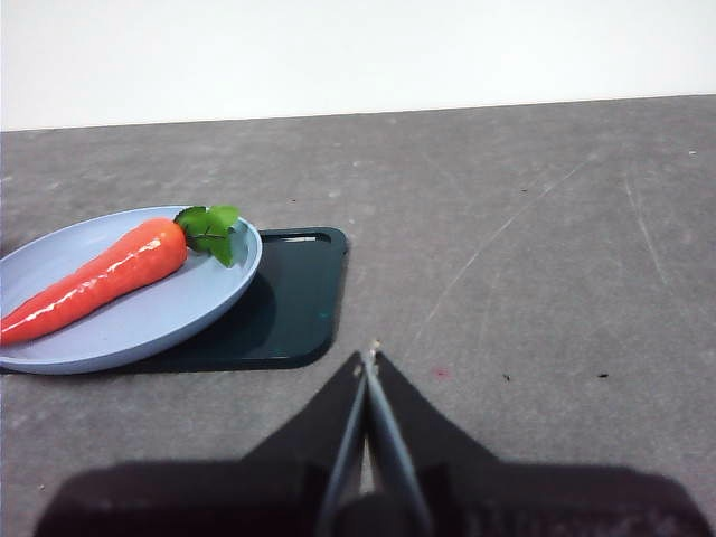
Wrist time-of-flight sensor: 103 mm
<question>What's the distance between the carrot at (99,279) and the point at (48,465)?</question>
<answer>About 12.6 cm.</answer>
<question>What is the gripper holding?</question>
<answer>Nothing</answer>
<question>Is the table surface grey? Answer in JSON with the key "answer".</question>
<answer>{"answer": "yes"}</answer>
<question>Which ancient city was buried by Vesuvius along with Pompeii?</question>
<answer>Herculaneum</answer>
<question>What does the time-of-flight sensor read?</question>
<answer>103 mm</answer>
<question>How far is the carrot at (99,279) from where the picture was taken?</question>
<answer>About 33.9 cm.</answer>
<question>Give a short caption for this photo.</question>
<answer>Carrot on a plate beside an empty gripper</answer>
